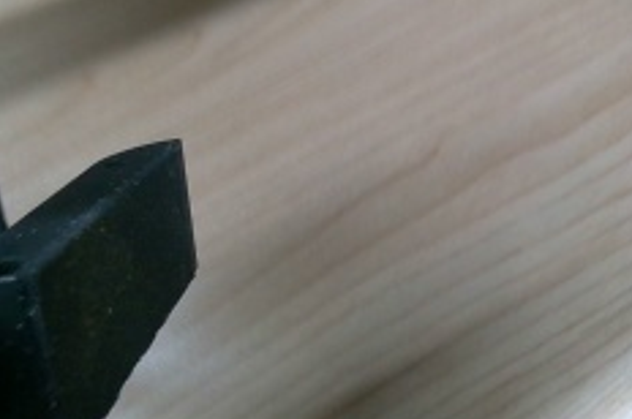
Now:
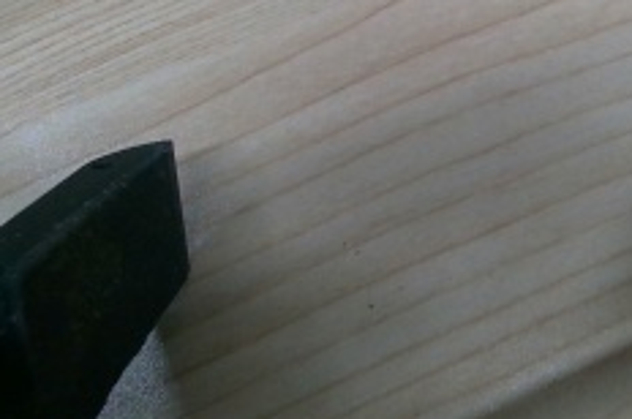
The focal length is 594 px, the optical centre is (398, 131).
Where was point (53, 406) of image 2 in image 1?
on the gripper
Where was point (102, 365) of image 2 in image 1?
on the gripper
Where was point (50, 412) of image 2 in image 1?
on the gripper
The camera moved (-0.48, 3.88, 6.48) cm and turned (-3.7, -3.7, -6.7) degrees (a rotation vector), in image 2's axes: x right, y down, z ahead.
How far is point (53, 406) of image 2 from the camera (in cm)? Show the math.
In image 1: it moves with the camera, so can't triangulate
Depth ≈ 5.9 cm
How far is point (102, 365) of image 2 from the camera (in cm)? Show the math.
In image 1: it moves with the camera, so can't triangulate
Depth ≈ 6.7 cm
